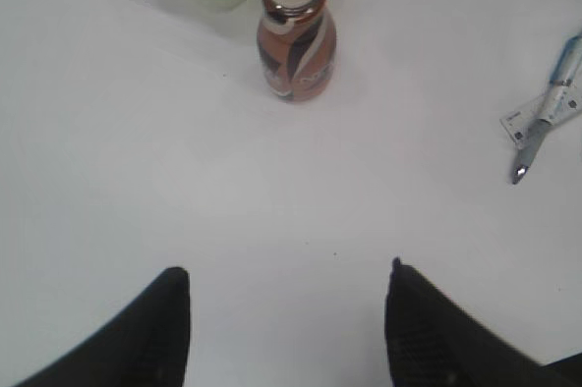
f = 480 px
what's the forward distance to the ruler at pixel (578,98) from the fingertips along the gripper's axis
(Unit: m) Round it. 0.29 m
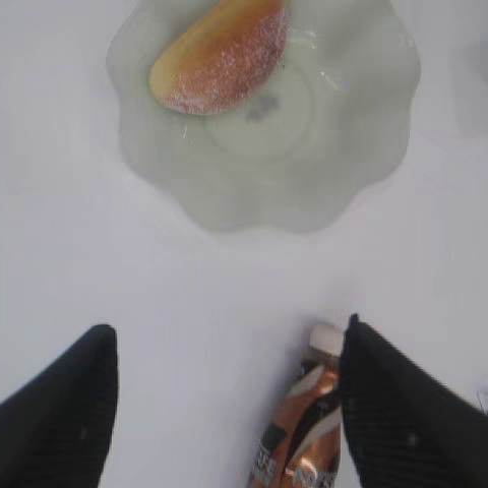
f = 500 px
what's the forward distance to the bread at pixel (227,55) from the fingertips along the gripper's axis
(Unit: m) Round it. 0.26 m
